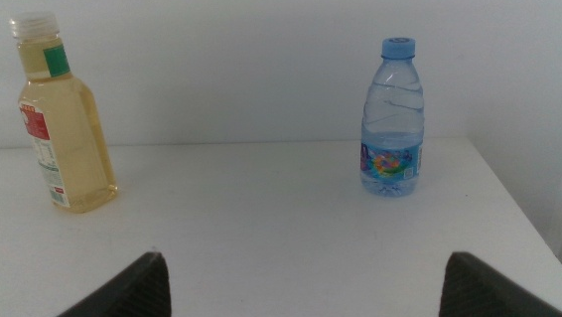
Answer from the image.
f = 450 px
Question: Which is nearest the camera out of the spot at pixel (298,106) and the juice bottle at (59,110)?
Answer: Between the spot at pixel (298,106) and the juice bottle at (59,110), the one more in the foreground is the juice bottle at (59,110).

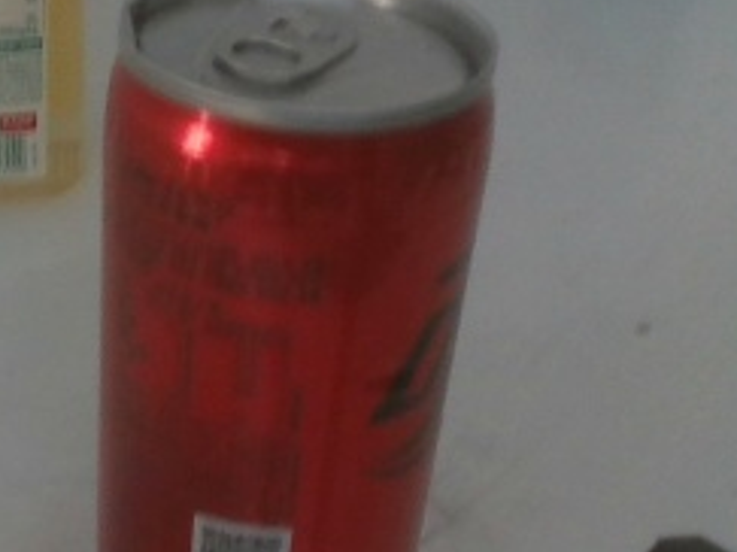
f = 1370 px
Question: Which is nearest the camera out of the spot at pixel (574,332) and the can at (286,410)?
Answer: Between the spot at pixel (574,332) and the can at (286,410), the one more in the foreground is the can at (286,410).

